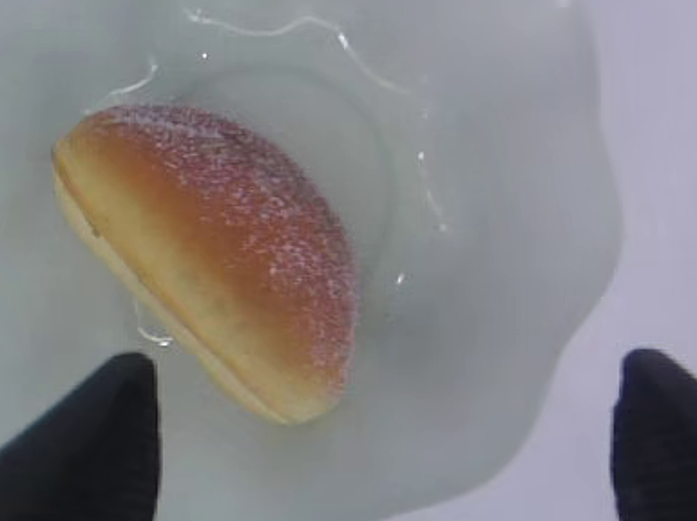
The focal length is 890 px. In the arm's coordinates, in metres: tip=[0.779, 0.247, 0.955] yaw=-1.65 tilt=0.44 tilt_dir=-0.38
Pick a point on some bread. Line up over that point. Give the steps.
Bread: pixel (212, 254)
Going straight down, the gripper lands at: (315, 314)
Gap right in the image ≈ -0.028 m
Gap up in the image ≈ 0.017 m
Image right, in the arm's axes = (cos(yaw), sin(yaw)) = (cos(-1.65), sin(-1.65)) = (-0.079, -0.997)
Image up, in the arm's axes = (-sin(yaw), cos(yaw)) = (0.997, -0.079)
Move = gap right × image right + gap up × image up = -0.028 × (-0.079, -0.997) + 0.017 × (0.997, -0.079) = (0.019, 0.027) m
Target = tip + move = (0.779, 0.247) + (0.019, 0.027) = (0.798, 0.274) m
Distance to move = √(0.019² + 0.027²) = 0.033 m
Already lined up (within 0.02 m)? 0.033 ≥ 0.02, so no
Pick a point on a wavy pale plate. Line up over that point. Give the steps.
Wavy pale plate: pixel (498, 228)
Going straight down, the gripper lands at: (315, 314)
Gap right in the image ≈ 0.065 m
Gap up in the image ≈ 0.025 m
Image right, in the arm's axes = (cos(yaw), sin(yaw)) = (cos(-1.65), sin(-1.65)) = (-0.079, -0.997)
Image up, in the arm's axes = (-sin(yaw), cos(yaw)) = (0.997, -0.079)
Move = gap right × image right + gap up × image up = 0.065 × (-0.079, -0.997) + 0.025 × (0.997, -0.079) = (0.020, -0.067) m
Target = tip + move = (0.779, 0.247) + (0.020, -0.067) = (0.799, 0.180) m
Distance to move = √(0.020² + (-0.067)²) = 0.070 m
Already lined up (within 0.02 m)? 0.070 ≥ 0.02, so no
